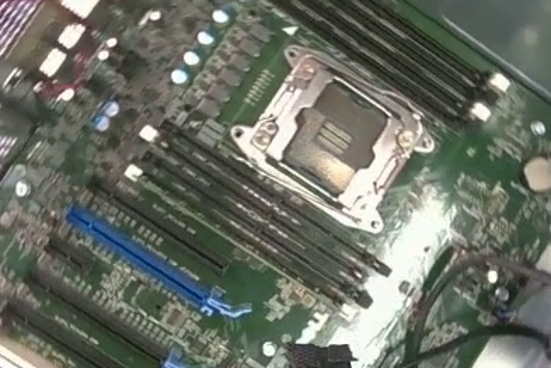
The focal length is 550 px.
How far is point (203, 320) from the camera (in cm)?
31.2
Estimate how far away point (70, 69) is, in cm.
30.8
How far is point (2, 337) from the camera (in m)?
0.298
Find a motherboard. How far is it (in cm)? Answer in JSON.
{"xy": [268, 145], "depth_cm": 31.2}
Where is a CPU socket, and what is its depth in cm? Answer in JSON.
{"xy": [337, 135], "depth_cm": 31.9}
